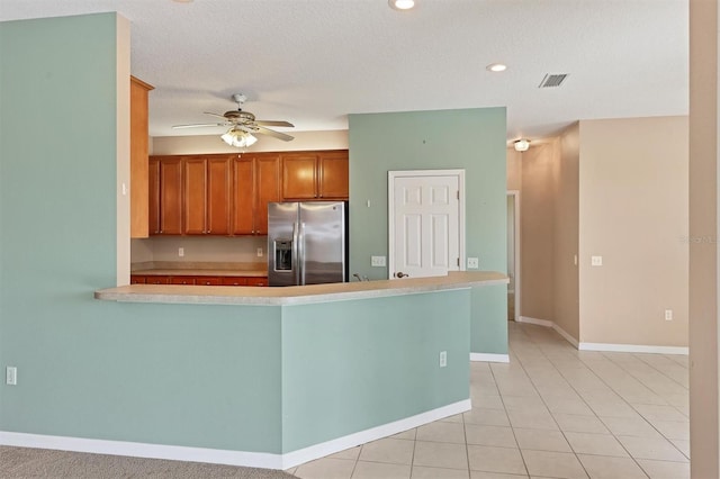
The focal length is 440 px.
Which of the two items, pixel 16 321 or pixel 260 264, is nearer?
pixel 16 321

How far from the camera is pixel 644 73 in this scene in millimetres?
3848

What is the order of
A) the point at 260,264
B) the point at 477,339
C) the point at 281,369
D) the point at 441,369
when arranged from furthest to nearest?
1. the point at 260,264
2. the point at 477,339
3. the point at 441,369
4. the point at 281,369

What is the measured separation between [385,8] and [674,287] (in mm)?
4802

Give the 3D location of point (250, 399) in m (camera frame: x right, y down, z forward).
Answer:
(-0.65, 0.95, 2.63)

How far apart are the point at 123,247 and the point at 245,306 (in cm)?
97

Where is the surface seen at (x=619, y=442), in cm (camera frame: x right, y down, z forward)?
(174, 136, 297)

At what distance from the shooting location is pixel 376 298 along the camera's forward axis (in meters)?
2.98

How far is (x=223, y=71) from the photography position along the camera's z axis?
3836 millimetres

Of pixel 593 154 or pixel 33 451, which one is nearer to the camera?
pixel 33 451

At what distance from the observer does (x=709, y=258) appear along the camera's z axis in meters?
1.85

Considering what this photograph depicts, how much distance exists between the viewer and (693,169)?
1.99 meters

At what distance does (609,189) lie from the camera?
5.41m

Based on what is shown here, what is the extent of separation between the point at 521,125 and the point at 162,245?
527 centimetres

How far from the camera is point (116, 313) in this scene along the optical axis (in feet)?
9.13

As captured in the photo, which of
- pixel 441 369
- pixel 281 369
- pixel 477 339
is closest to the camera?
pixel 281 369

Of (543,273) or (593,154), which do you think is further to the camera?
(543,273)

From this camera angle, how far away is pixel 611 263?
5414 mm

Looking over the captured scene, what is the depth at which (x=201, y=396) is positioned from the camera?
2682 millimetres

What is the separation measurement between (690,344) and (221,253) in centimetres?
558

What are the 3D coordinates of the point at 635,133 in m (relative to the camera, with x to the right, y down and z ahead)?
(3.32, -1.28, 5.33)

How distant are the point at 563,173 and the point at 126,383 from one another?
571 centimetres

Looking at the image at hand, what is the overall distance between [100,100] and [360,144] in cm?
287
